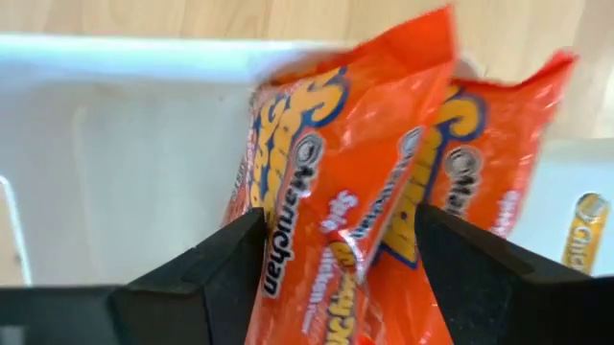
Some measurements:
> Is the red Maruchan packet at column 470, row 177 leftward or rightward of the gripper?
right
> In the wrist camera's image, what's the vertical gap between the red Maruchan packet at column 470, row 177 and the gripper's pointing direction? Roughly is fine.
up 0.02 m
